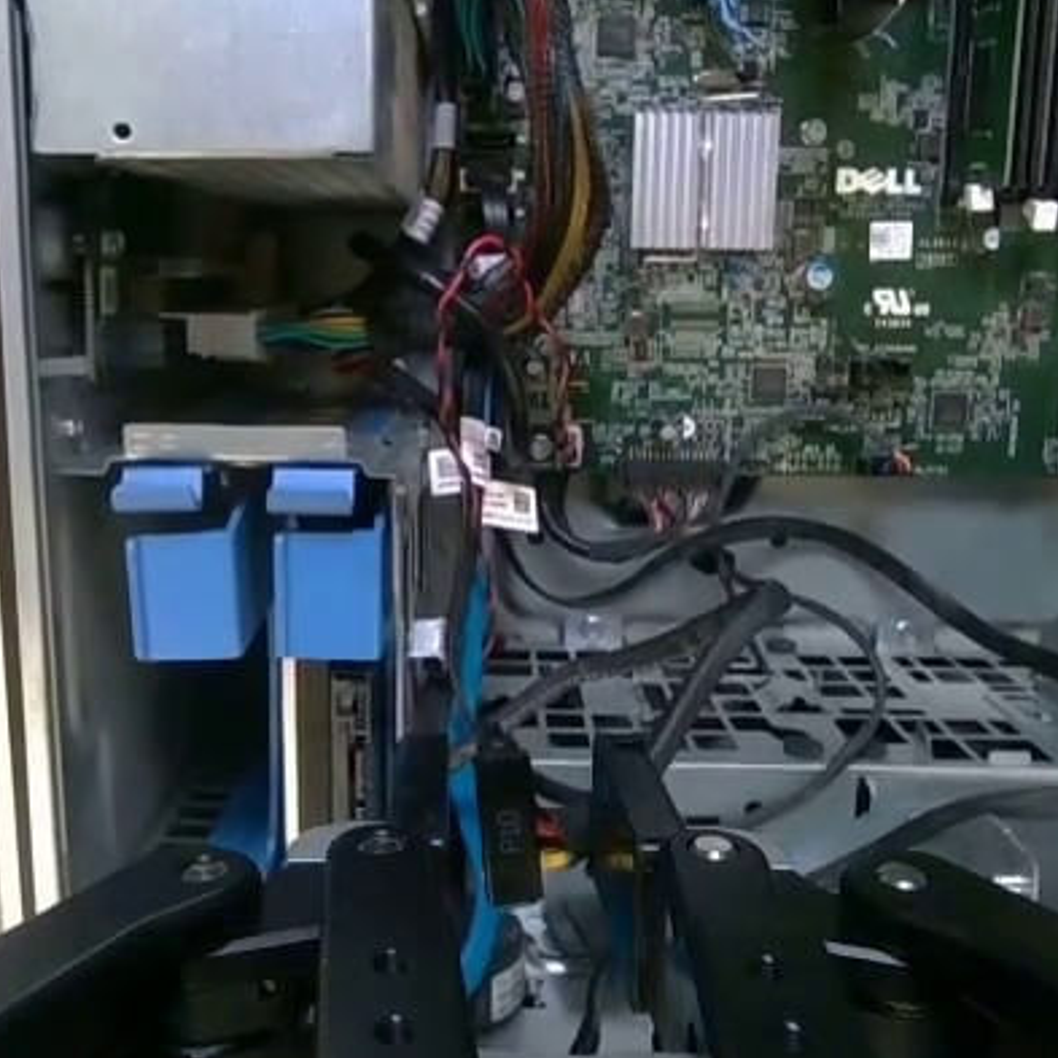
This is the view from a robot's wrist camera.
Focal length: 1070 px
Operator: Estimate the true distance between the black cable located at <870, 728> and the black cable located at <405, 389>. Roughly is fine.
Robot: That's roughly 0.15 meters.
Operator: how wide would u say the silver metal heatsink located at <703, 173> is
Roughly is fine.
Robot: 0.04 meters wide.
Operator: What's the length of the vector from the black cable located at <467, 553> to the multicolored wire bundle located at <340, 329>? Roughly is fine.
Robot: The distance is about 0.07 meters.
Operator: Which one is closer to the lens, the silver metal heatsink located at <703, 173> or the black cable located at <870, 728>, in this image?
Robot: The black cable is closest.
